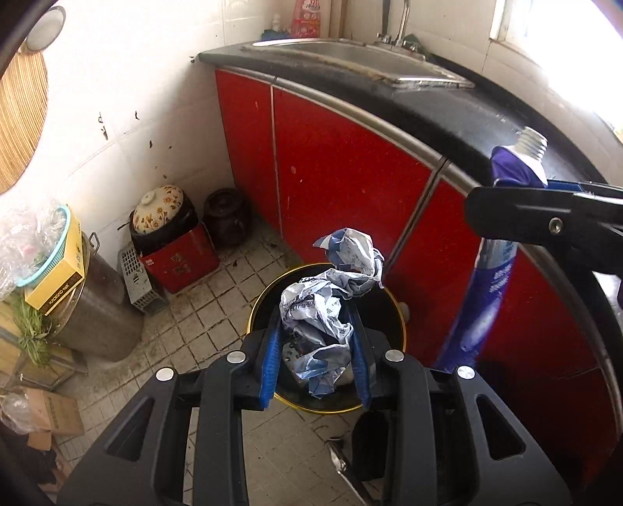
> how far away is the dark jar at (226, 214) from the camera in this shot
I'd say 86.7 cm.
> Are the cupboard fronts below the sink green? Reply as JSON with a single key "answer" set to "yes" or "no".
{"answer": "no"}
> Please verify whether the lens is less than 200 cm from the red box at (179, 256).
Yes
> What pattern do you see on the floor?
a grid of small tiles
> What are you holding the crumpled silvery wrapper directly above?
a dark bin with a yellow rim
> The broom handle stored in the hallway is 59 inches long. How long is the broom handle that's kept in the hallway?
59 inches
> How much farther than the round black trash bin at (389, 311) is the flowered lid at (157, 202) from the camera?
Estimated 30.1 cm.
